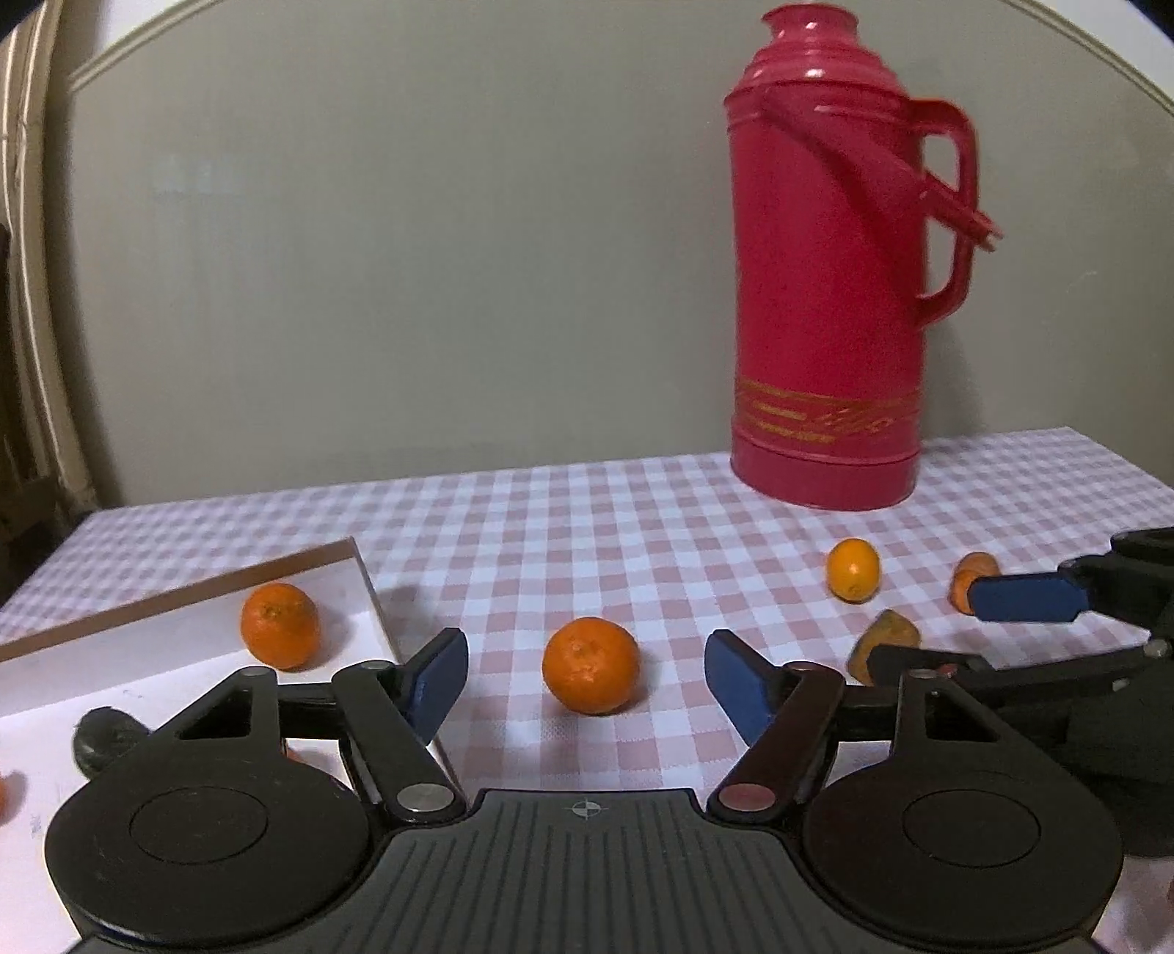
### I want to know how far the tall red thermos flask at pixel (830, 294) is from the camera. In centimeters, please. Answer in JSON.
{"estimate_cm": 29.9}

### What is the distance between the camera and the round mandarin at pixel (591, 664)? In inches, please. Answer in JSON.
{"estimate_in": 7.9}

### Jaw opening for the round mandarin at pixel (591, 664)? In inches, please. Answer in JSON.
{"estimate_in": 1.5}

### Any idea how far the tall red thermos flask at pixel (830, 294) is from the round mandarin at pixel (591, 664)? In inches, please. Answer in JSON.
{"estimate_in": 10.3}

